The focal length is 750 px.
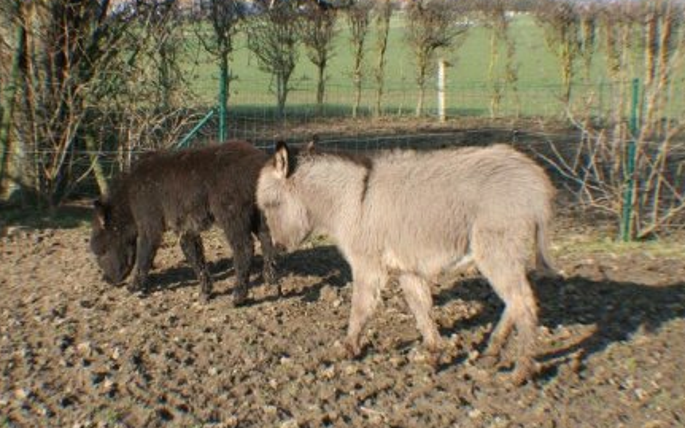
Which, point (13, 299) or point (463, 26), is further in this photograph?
point (463, 26)

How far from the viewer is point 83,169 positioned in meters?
10.1

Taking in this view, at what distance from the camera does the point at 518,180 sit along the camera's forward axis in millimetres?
5165

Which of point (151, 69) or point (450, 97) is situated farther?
point (450, 97)

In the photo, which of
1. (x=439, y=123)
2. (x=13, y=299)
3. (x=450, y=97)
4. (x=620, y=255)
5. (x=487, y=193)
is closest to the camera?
(x=487, y=193)

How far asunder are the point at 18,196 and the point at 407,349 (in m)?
6.18

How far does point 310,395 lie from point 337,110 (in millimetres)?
20820

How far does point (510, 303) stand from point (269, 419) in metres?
1.81

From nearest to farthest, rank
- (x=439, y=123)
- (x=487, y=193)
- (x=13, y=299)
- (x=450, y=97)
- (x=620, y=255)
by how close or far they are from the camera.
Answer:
(x=487, y=193)
(x=13, y=299)
(x=620, y=255)
(x=439, y=123)
(x=450, y=97)

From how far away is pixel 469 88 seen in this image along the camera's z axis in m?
23.9

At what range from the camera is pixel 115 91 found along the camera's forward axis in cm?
906

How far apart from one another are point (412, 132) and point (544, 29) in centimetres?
783

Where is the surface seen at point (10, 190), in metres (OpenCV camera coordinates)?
(-4.41, -0.31, 9.63)

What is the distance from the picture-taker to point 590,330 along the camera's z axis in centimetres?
621

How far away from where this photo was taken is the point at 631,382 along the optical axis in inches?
205

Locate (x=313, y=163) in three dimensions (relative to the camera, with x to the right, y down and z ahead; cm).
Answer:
(-22, -39, 563)

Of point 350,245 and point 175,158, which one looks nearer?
point 350,245

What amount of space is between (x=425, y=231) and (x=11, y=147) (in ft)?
20.8

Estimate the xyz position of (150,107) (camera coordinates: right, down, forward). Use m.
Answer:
(-2.37, -1.31, 9.01)

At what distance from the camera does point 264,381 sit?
498 centimetres

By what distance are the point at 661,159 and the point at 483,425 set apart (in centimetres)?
573

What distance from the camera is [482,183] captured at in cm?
522

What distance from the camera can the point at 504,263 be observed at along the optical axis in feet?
16.6
